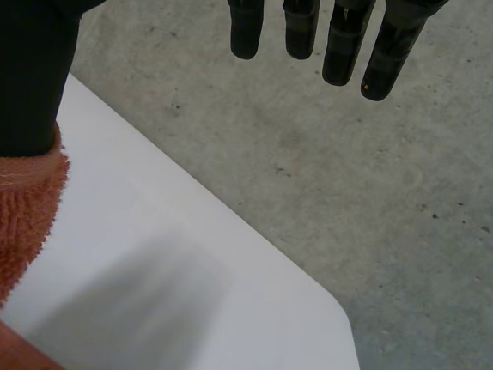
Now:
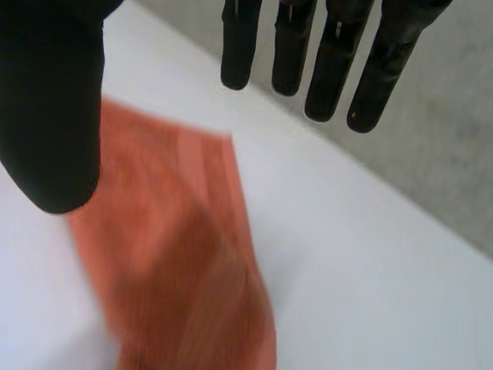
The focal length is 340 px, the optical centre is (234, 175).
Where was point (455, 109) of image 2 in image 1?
[279, 115]
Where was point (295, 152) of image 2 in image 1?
[95, 144]
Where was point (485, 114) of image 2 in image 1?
[305, 123]
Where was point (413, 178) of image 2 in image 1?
[240, 188]
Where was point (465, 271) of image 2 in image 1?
[282, 289]
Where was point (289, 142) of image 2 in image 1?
[90, 132]
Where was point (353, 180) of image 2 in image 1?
[170, 185]
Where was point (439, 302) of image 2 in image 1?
[241, 328]
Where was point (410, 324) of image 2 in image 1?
[189, 364]
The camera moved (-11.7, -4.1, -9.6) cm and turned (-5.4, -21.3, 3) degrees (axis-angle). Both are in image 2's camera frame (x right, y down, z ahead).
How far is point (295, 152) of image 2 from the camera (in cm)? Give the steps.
Match in image 1: (95, 144)
Lens distortion: small
With the camera's turn undone = (95, 144) rotated by (5.4, 21.3, -3) degrees = (226, 118)
Parallax in x = 226 - 295 = -69 px
Pixels from centre = 226 - 234 = -8 px
Depth = (focal length * move right - pixels from centre * move ahead) / parallax = (340 * (-11.7) - (-8) * (-9.6)) / (-69) = (-3978 - 76.8) / (-69) = -4054.8 / (-69) = 58.8 cm
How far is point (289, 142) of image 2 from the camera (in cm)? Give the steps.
Match in image 1: (90, 132)
Lens distortion: small
With the camera's turn undone = (90, 132) rotated by (5.4, 21.3, -3) degrees = (220, 107)
Parallax in x = 220 - 289 = -69 px
Pixels from centre = 220 - 234 = -14 px
Depth = (focal length * move right - pixels from centre * move ahead) / parallax = (340 * (-11.7) - (-14) * (-9.6)) / (-69) = (-3978 - 134.4) / (-69) = -4112.4 / (-69) = 59.6 cm
